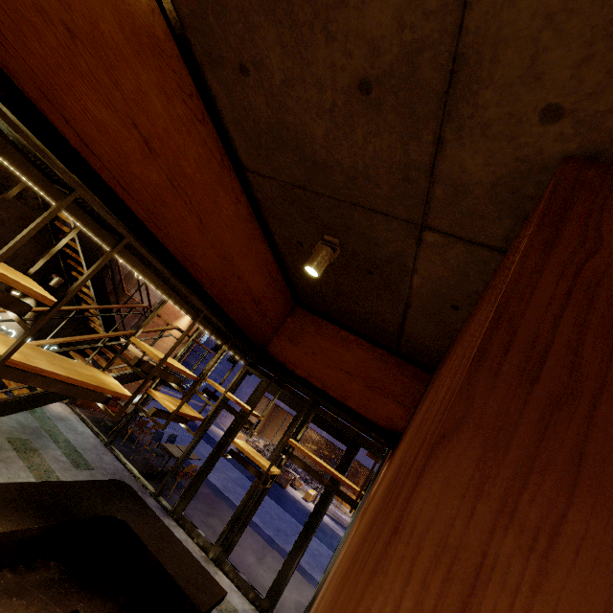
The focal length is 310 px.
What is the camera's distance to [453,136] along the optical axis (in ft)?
4.45

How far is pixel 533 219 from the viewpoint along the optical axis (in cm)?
117

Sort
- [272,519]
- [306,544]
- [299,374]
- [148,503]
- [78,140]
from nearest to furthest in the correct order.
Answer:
[78,140] → [299,374] → [306,544] → [148,503] → [272,519]

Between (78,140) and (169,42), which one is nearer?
(78,140)

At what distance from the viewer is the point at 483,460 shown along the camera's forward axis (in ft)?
2.55

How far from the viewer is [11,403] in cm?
475

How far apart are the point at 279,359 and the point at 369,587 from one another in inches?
138

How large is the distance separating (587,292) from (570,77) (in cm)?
71

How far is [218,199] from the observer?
2506 mm

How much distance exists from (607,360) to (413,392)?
3005 mm

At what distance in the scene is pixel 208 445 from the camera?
16.1m

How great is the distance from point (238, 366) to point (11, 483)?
2427 centimetres

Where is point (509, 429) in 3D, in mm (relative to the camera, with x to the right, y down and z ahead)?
(526, 320, 796)

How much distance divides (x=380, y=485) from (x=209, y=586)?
2634 millimetres

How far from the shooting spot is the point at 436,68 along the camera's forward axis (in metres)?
1.19

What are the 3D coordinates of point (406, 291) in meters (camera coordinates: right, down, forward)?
(0.85, -0.13, 2.61)

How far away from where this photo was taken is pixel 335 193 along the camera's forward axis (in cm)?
211

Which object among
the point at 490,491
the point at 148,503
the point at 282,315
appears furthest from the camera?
the point at 148,503

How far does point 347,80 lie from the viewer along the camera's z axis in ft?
4.68

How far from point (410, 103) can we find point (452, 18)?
1.05ft

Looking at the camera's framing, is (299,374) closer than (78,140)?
No

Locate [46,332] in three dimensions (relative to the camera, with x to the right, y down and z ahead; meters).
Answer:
(-6.35, 0.64, 7.48)

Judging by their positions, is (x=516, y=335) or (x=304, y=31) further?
(x=304, y=31)
